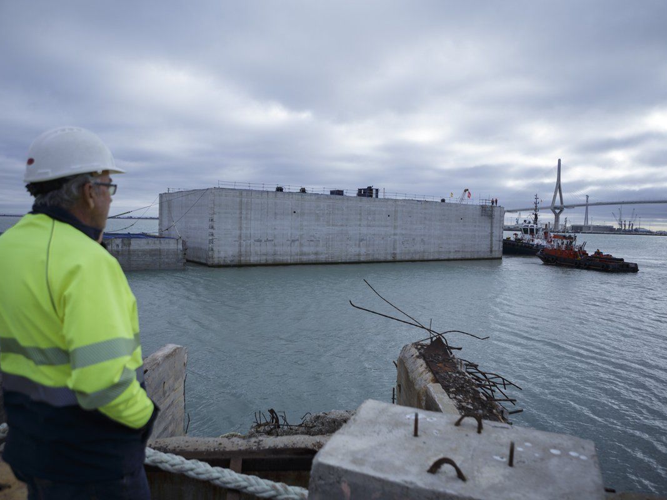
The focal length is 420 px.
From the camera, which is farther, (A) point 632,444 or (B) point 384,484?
(A) point 632,444

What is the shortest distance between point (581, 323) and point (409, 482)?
15.0 m

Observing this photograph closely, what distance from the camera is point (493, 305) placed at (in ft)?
54.0

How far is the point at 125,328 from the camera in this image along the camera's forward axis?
130 centimetres

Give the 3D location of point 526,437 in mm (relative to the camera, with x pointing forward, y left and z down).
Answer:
(1839, -850, 827)

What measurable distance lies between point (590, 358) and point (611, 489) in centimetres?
955

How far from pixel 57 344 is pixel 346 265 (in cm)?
2800

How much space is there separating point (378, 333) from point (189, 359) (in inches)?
200

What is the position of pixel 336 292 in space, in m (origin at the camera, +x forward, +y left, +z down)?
(18.14, -0.14, 1.87)

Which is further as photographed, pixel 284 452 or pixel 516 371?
pixel 516 371

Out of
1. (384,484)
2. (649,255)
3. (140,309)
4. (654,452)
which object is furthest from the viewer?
(649,255)

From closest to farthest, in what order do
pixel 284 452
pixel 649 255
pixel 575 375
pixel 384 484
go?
1. pixel 384 484
2. pixel 284 452
3. pixel 575 375
4. pixel 649 255

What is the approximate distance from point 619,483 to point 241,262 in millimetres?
22169

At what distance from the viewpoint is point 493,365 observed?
9.37 metres

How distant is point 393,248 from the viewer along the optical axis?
32024 millimetres

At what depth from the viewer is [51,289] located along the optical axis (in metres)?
1.24

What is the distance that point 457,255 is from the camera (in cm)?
3575

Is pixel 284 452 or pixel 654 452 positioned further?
pixel 654 452

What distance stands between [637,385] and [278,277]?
16.1 meters

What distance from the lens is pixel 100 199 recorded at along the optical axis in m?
1.53

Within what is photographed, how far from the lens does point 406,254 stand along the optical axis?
107ft

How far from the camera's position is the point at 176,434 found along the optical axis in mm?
4778

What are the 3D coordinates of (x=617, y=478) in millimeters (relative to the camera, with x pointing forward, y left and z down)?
(5677, -3856, 3098)
